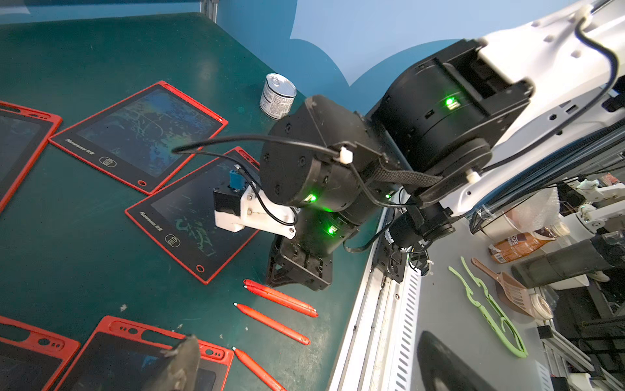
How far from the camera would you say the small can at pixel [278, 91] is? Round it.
Roughly 48 centimeters
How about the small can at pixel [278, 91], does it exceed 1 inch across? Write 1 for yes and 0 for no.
1
